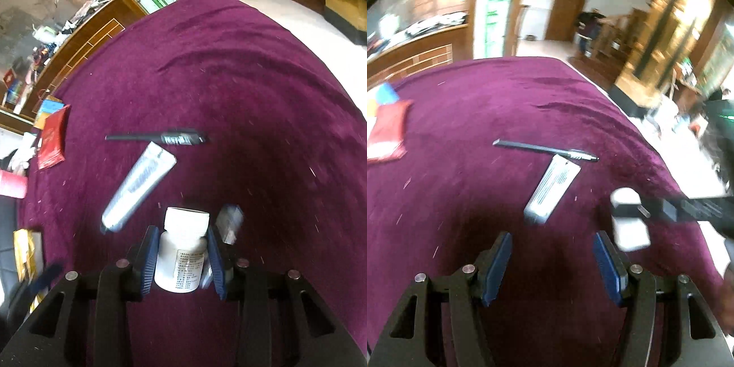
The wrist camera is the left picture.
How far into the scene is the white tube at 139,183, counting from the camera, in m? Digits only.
0.161
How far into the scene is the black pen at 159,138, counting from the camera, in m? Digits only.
0.173
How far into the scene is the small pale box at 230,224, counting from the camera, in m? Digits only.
0.125
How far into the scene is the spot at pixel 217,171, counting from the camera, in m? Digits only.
0.143
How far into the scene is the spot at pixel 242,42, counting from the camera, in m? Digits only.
0.148
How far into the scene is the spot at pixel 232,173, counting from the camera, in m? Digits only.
0.137
